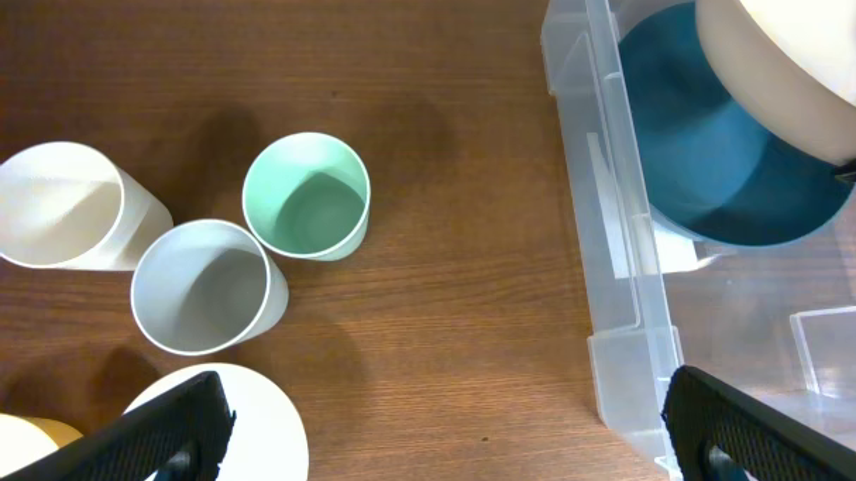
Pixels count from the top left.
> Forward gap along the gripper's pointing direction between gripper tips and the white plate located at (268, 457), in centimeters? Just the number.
13.6
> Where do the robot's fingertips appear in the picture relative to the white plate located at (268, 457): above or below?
above
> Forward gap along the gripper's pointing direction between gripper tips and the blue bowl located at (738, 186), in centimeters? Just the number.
29.4
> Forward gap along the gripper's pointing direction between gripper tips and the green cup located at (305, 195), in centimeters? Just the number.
25.3
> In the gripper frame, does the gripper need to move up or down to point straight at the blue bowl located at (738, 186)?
down
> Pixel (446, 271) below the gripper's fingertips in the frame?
no
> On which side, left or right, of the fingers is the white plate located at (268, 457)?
left
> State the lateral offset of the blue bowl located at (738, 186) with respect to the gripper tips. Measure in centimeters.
24.2 right
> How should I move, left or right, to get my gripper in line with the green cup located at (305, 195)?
left
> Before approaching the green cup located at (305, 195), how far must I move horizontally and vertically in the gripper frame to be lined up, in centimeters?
11.2 left; 5.5 down
